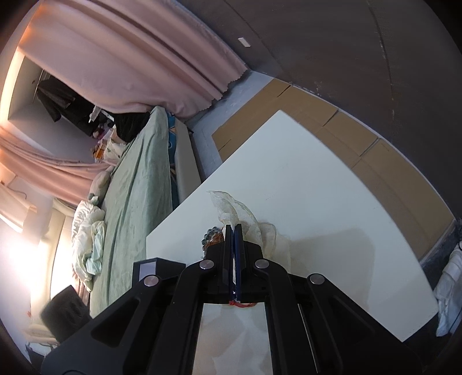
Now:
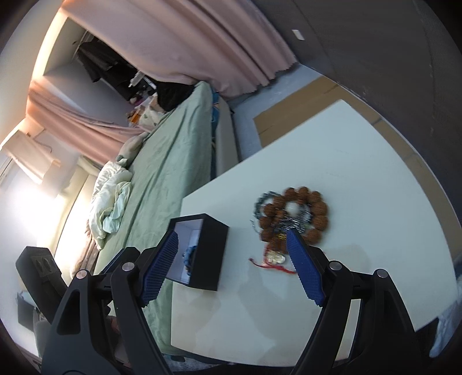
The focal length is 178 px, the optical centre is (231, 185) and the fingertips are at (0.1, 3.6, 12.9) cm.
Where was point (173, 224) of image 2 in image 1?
[138, 266]
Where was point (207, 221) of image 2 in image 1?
[160, 264]
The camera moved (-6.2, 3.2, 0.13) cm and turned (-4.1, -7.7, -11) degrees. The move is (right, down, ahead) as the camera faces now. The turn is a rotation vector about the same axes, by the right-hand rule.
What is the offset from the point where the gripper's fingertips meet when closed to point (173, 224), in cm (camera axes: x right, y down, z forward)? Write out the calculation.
Same point in image 1: (138, 266)
Lens distortion: too large to triangulate
Depth by eye ≈ 32.8 cm
Right of the camera ≈ -11.3 cm
Down from the camera ≈ 7.6 cm
Offset = (right, down, depth) - fingertips = (-11.3, 7.6, 32.8) - (0.1, 3.6, 12.9) = (-11.4, 4.0, 19.9) cm
Would closing now pinch that exact spot? no
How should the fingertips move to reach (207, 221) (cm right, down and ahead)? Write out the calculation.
Same point in image 1: (160, 264)
Lens distortion: too large to triangulate
Depth by eye ≈ 27.1 cm
Right of the camera ≈ -3.7 cm
Down from the camera ≈ 5.7 cm
Offset = (right, down, depth) - fingertips = (-3.7, 5.7, 27.1) - (0.1, 3.6, 12.9) = (-3.8, 2.1, 14.2) cm
Would closing now pinch that exact spot? no
